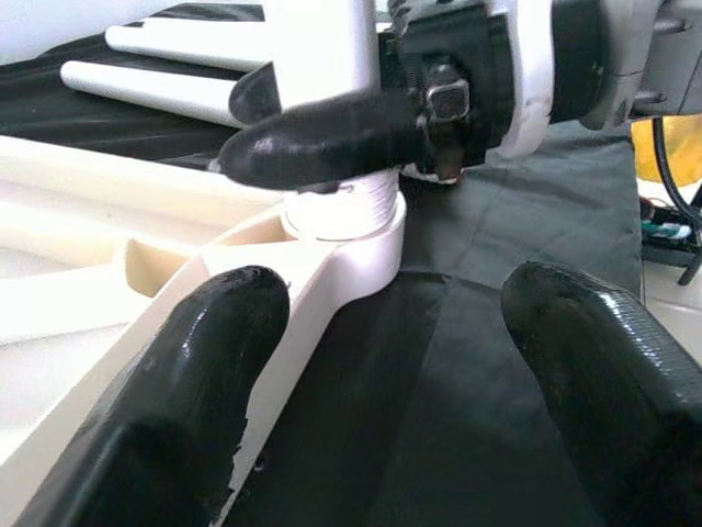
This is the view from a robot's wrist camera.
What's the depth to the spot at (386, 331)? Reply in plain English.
Estimated at 20.7 cm.
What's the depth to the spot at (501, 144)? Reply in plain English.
Estimated at 14.9 cm.
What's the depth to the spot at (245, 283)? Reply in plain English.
Estimated at 8.4 cm.
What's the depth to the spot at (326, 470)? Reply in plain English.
Estimated at 15.8 cm.
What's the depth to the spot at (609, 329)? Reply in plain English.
Estimated at 6.8 cm.
